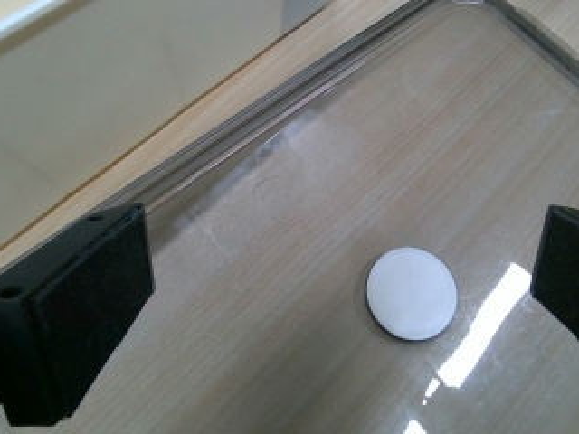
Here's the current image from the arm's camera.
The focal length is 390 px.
Would the tray seen at (565, 82) sit on the left once the photo is rotated through 180 degrees?
=> yes
If each half of the frame held a separate inventory, which half's inventory, left or right, would contain the tray seen at (565, 82)?
=> right
